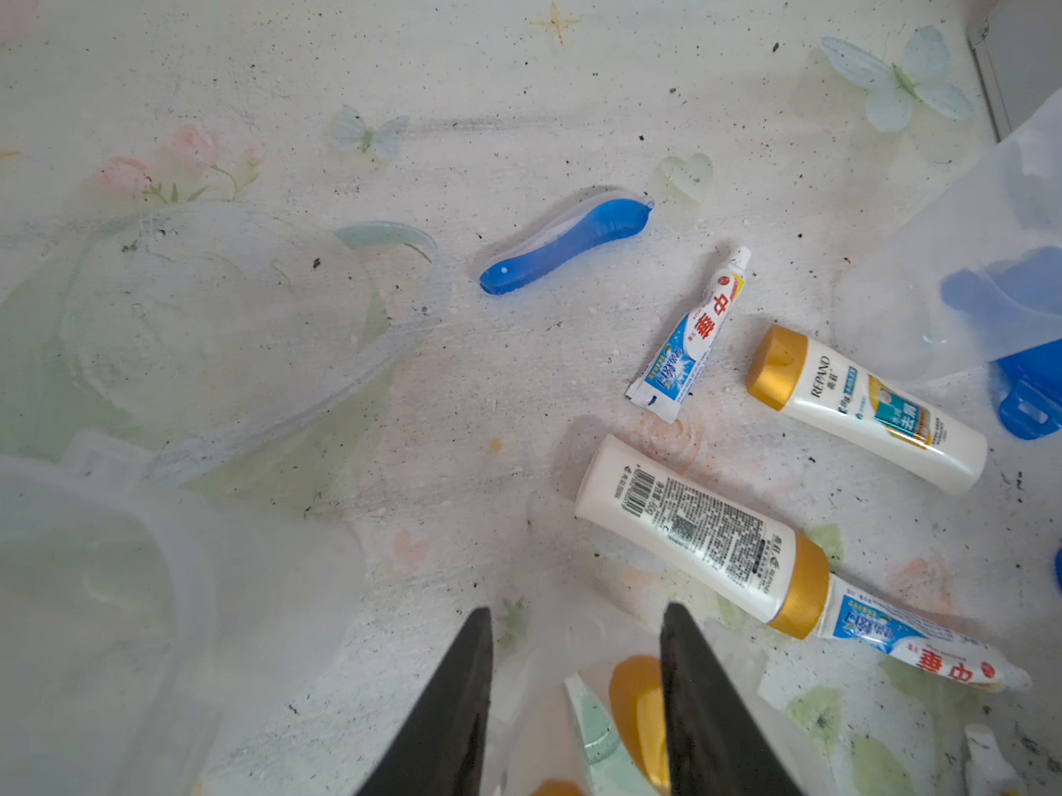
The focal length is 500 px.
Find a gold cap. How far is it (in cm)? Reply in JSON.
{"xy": [778, 365], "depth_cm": 25.3}
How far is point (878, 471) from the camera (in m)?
0.264
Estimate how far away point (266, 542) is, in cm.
22.1
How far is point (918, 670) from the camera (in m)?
0.236
